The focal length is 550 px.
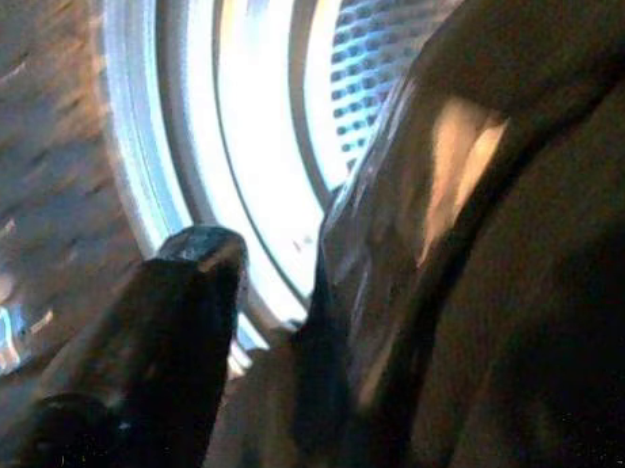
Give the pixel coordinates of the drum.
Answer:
[387, 63]

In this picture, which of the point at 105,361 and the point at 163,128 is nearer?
the point at 105,361

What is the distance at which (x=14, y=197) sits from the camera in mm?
352

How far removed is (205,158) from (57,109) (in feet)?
0.366

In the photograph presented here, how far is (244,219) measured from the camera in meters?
0.462

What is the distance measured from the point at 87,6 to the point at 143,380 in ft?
1.234

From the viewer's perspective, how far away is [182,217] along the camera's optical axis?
1.467 ft

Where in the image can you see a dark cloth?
[564, 251]

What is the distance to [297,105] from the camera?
0.453 metres

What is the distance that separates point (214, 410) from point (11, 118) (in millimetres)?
329

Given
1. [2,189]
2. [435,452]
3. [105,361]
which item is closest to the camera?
[105,361]

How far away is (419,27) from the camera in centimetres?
43.2

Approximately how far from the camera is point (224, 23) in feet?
1.368

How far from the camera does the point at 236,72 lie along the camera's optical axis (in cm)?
43.3

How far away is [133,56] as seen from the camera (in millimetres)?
403

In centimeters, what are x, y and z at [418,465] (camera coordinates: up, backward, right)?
(-3.6, -8.3, 1.6)

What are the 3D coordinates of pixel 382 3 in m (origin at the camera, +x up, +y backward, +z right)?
(0.182, -0.429, 0.056)

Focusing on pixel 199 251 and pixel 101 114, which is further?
pixel 101 114

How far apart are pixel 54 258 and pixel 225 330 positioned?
32.2 centimetres
